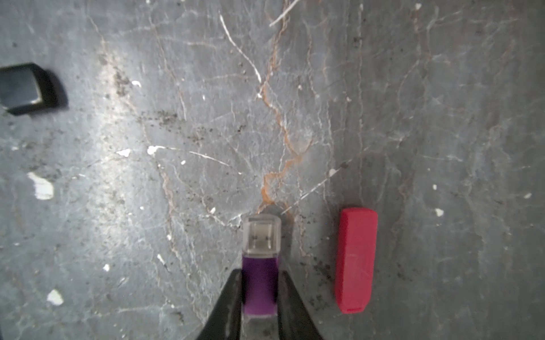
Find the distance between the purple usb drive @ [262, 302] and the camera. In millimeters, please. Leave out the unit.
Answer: 86
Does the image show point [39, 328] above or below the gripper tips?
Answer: below
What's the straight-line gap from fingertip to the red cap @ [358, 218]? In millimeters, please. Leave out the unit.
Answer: 58
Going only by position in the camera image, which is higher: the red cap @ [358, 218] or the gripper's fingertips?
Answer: the red cap @ [358, 218]
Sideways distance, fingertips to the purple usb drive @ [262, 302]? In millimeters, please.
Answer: 1 to the left
